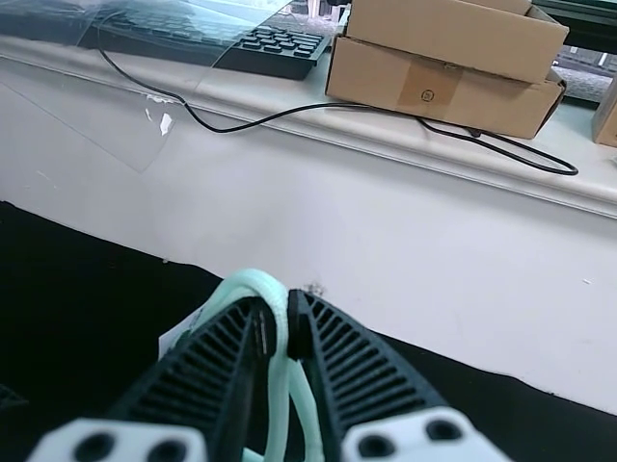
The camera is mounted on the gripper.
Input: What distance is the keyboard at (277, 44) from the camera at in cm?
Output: 44.8
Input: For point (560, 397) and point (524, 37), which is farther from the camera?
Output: point (560, 397)
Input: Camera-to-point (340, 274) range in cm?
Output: 50.9
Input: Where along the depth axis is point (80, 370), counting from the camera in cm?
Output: 45.8
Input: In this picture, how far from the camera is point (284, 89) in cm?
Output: 41.0
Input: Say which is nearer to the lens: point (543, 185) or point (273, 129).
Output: point (543, 185)
